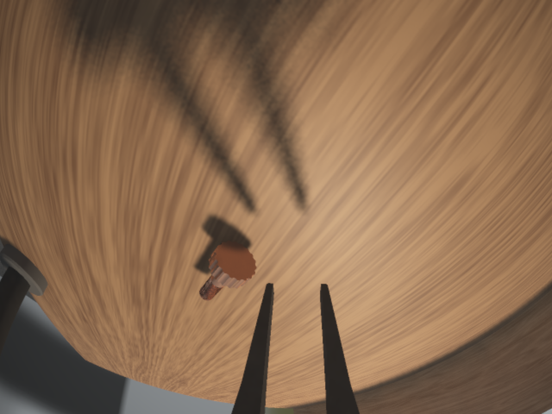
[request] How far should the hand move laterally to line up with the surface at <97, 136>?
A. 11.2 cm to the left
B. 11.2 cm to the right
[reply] A. 11.2 cm to the left
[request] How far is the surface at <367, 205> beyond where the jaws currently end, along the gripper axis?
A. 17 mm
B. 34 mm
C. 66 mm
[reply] B. 34 mm
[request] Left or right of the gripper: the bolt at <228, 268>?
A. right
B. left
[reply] B. left
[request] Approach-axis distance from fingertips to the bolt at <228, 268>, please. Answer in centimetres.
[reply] 1.0 cm
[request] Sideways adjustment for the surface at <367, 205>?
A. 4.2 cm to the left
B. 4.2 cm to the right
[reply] B. 4.2 cm to the right
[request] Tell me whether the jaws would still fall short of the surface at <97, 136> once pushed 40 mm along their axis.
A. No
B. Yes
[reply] A. No
